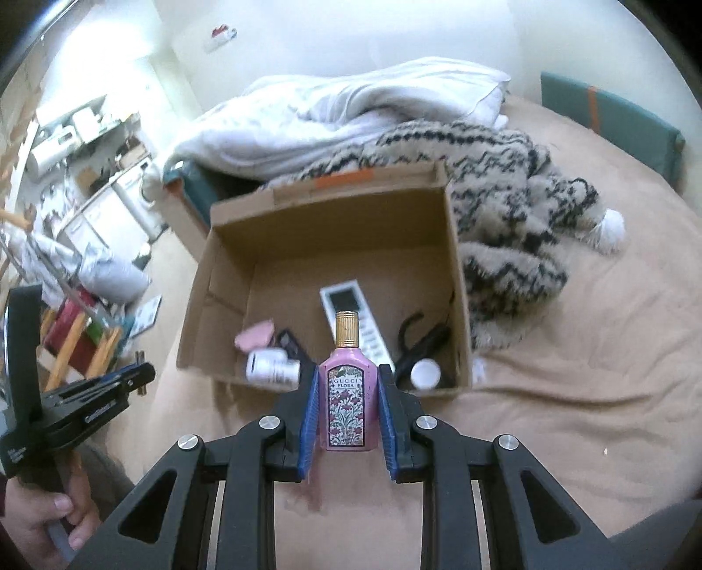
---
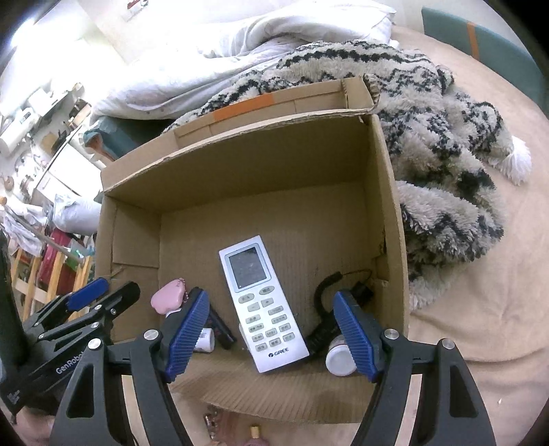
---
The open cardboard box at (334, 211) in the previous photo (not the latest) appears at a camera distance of 27.5 cm.
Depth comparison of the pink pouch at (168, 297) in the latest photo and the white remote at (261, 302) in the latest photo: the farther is the pink pouch.
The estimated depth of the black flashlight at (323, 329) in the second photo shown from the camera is 17.2 cm.
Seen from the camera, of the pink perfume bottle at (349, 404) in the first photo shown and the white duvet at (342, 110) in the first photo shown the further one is the white duvet.
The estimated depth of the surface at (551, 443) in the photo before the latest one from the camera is 17.5 cm.
